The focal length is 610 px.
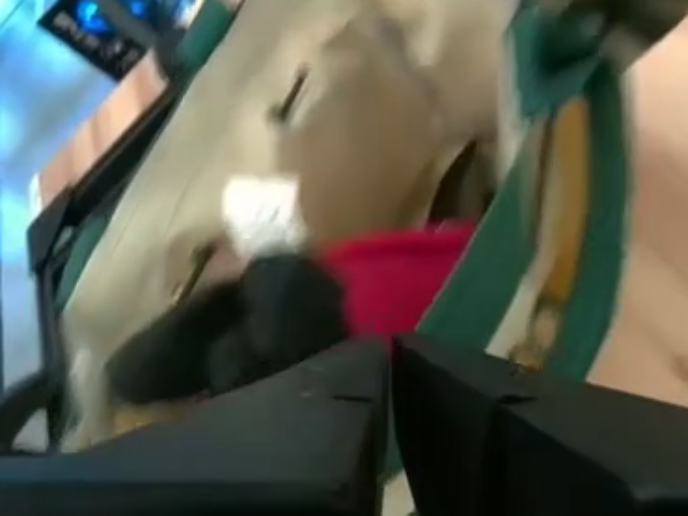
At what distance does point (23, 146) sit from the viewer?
9.834ft

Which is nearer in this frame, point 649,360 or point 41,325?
point 649,360

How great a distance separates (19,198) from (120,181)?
8.755 ft

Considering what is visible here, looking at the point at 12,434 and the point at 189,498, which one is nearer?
the point at 189,498

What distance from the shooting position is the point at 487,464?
63 millimetres

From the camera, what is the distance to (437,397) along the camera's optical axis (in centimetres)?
8.1

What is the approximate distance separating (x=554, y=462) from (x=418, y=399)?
0.03 m

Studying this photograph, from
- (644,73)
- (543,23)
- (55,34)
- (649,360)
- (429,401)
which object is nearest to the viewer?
(429,401)

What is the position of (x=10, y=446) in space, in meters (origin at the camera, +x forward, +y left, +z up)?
(0.410, 0.230, -0.130)

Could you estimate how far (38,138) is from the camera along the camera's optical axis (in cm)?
292.9

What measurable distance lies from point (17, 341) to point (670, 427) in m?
2.55

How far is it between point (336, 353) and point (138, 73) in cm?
53.6

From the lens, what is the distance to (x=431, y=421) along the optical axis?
79mm

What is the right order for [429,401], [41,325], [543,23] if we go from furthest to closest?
[41,325] > [543,23] > [429,401]

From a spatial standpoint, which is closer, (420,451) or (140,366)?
(420,451)

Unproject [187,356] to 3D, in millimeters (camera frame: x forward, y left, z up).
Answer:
(158, 41, -26)

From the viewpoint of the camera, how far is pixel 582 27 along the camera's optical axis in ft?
0.46

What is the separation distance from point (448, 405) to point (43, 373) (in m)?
0.40

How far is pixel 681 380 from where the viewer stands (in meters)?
0.22

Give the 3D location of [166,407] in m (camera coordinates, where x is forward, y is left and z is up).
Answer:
(0.158, 0.047, -0.039)

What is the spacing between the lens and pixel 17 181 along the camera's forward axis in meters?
2.87

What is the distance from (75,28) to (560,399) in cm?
240.3

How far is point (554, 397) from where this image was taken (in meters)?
0.07
